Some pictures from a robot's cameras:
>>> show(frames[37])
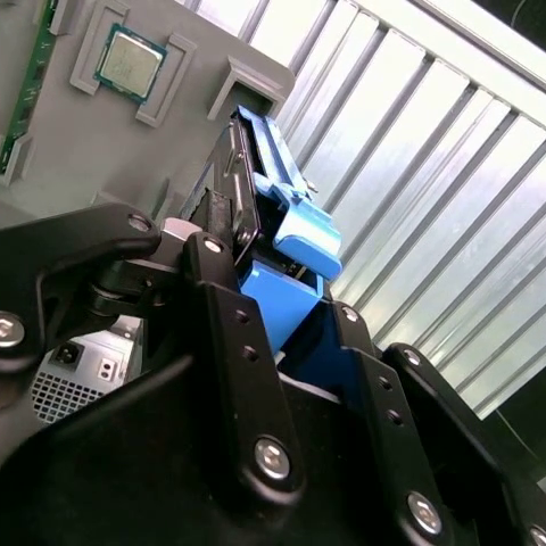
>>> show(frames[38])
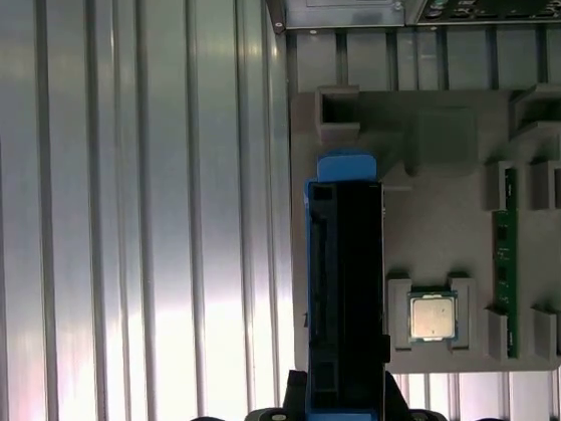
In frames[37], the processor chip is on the left.
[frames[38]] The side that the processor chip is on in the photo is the right.
